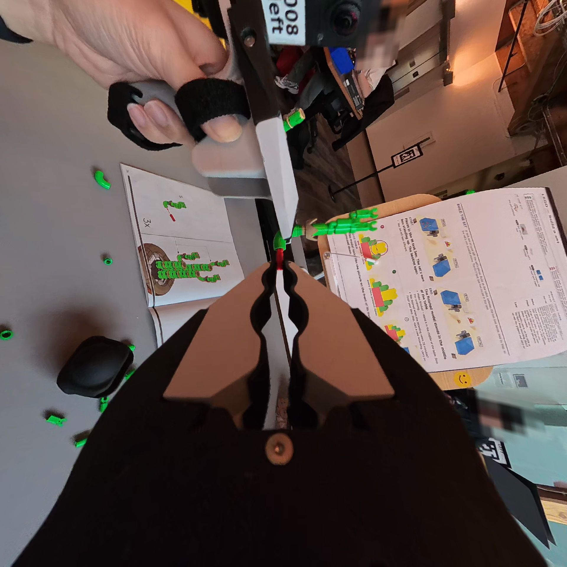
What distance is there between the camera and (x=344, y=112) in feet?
7.903

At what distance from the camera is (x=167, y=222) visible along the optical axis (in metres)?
0.351

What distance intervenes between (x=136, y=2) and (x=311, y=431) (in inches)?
8.00

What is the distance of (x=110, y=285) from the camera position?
27.3 cm

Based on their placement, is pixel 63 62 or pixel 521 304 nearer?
pixel 63 62

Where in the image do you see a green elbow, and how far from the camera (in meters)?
(278, 242), 0.151 meters

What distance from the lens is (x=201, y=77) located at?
5.12 inches

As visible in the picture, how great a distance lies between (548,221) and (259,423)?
624 millimetres

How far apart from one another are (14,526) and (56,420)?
0.071 m

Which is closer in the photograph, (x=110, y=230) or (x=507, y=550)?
(x=507, y=550)

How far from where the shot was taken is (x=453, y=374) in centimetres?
39.3

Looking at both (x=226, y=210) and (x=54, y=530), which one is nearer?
(x=54, y=530)

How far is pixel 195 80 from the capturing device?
4.91 inches

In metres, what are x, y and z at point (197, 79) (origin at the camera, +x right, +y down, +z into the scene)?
(-0.045, -0.107, 0.125)

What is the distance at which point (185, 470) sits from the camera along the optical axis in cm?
4.7

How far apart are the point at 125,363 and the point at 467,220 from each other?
0.537 metres

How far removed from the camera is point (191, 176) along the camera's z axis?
1.344 feet

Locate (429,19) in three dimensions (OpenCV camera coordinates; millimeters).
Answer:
(2711, -4894, 4407)
